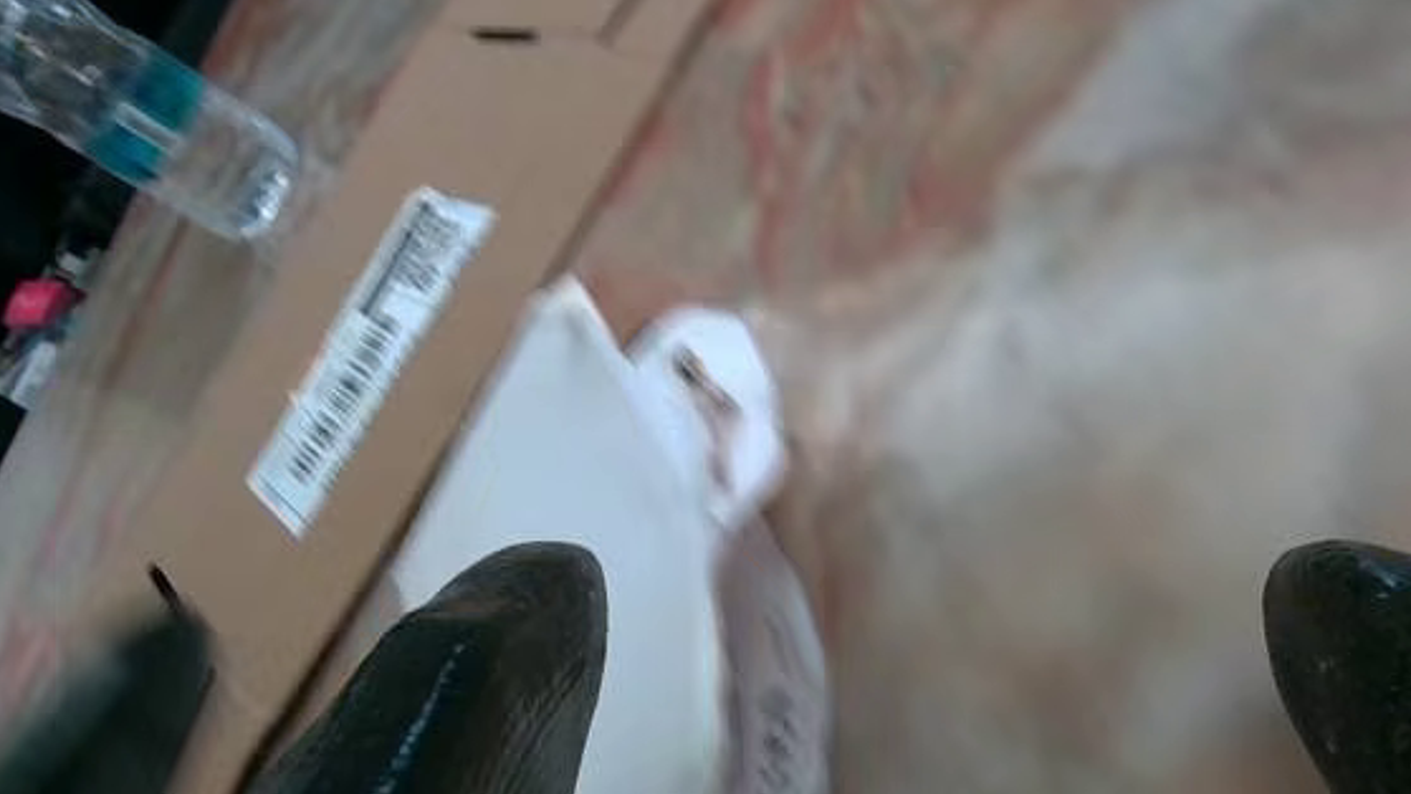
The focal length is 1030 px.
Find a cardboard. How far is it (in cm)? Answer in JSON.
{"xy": [522, 94], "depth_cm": 28.5}
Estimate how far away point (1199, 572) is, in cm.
12.8
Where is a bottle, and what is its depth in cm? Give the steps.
Location: (56, 67)
Endpoints: (90, 158), (154, 46)
Size in pixels = sqrt((154 - 90)^2 + (158 - 46)^2) = 129 px
True size ≈ 5.0 cm
Distance = focal length * true size / size in pixels = 1030 * 5.0 / 129 = 39.9 cm
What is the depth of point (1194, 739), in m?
0.121
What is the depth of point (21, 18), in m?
0.365
